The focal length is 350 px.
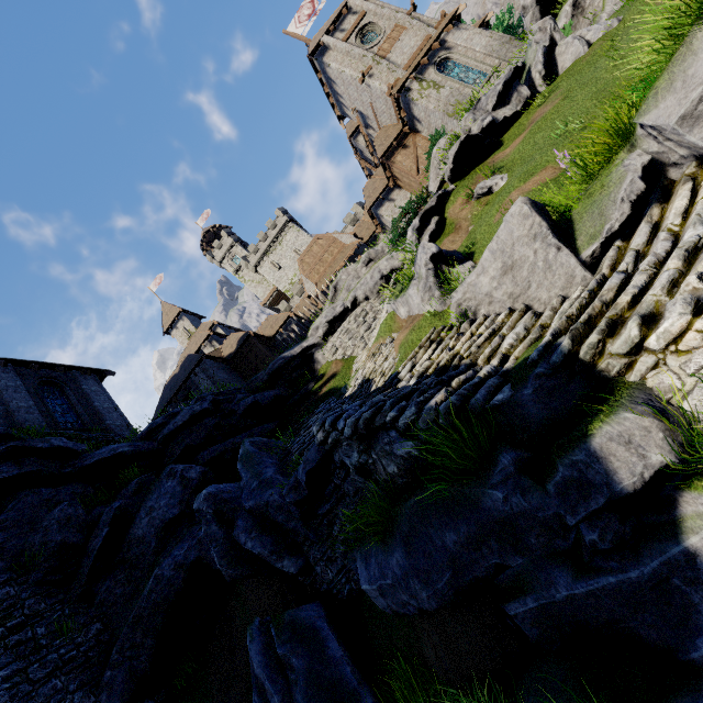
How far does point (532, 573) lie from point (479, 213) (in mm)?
10686

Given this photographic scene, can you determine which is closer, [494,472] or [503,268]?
[494,472]

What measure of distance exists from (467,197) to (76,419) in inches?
846

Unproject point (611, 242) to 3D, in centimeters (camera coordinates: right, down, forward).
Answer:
(381, -160, 515)

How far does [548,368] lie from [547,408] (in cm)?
45

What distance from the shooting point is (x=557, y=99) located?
11.8 meters

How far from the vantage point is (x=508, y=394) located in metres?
3.94

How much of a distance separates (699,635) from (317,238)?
32647mm

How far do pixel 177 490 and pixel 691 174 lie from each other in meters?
15.7

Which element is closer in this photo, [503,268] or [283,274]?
[503,268]

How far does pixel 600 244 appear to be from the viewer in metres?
5.16

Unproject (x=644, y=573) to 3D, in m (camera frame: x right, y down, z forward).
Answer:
(2.40, 1.82, 2.88)

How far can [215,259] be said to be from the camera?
6538cm

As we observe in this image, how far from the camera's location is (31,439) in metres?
13.5

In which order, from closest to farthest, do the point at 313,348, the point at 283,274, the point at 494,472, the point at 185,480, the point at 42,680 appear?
the point at 494,472, the point at 42,680, the point at 185,480, the point at 313,348, the point at 283,274

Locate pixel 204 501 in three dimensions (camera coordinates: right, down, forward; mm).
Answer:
(-4087, 4179, 9797)

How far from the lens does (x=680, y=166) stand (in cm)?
500

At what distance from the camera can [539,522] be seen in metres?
3.08

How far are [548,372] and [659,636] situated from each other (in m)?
2.34

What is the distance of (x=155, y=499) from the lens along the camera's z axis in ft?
41.9

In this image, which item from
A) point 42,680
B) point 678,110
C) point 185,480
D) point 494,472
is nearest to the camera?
point 494,472

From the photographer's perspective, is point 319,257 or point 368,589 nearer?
point 368,589

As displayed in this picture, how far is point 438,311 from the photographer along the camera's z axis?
9.06 meters
